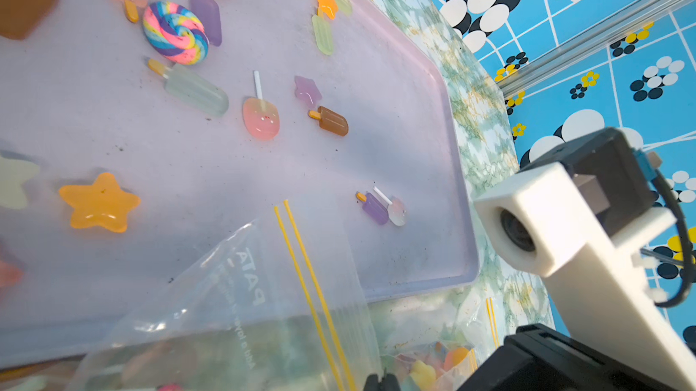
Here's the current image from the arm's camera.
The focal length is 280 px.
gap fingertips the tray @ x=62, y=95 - 0.160 m.
